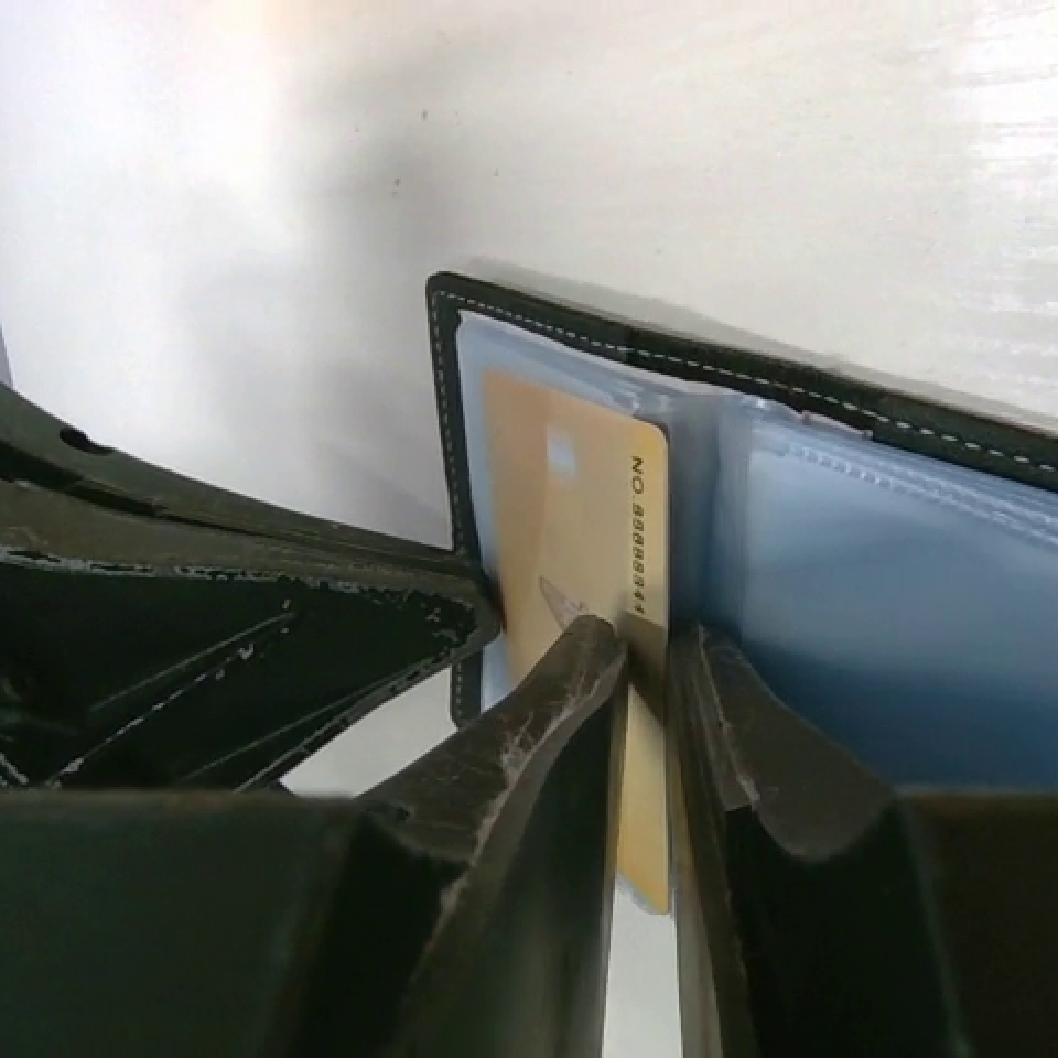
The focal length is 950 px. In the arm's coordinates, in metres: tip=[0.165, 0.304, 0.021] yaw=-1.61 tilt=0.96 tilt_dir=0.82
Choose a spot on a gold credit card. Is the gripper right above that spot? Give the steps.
Gold credit card: pixel (576, 457)
Spot straight below the gripper: (662, 635)
Offset right in the picture ≈ -0.022 m
Offset up in the picture ≈ 0.025 m
Picture right, in the arm's axes = (cos(yaw), sin(yaw)) = (cos(-1.61), sin(-1.61)) = (-0.039, -0.999)
Picture up, in the arm's axes = (-sin(yaw), cos(yaw)) = (0.999, -0.039)
Move = offset right × picture right + offset up × picture up = -0.022 × (-0.039, -0.999) + 0.025 × (0.999, -0.039) = (0.026, 0.021) m
Goal = tip + move = (0.165, 0.304) + (0.026, 0.021) = (0.191, 0.325) m
Length of the move = √(0.026² + 0.021²) = 0.033 m
Lined up (within 0.02 m)? 0.033 ≥ 0.02, so no
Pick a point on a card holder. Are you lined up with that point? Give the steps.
Card holder: pixel (1003, 600)
Spot straight below the gripper: (662, 635)
Offset right in the picture ≈ 0.052 m
Offset up in the picture ≈ 0.020 m
Picture right, in the arm's axes = (cos(yaw), sin(yaw)) = (cos(-1.61), sin(-1.61)) = (-0.039, -0.999)
Picture up, in the arm's axes = (-sin(yaw), cos(yaw)) = (0.999, -0.039)
Move = offset right × picture right + offset up × picture up = 0.052 × (-0.039, -0.999) + 0.020 × (0.999, -0.039) = (0.018, -0.053) m
Goal = tip + move = (0.165, 0.304) + (0.018, -0.053) = (0.183, 0.251) m
Length of the move = √(0.018² + (-0.053)²) = 0.056 m
Lined up (within 0.02 m)? 0.056 ≥ 0.02, so no
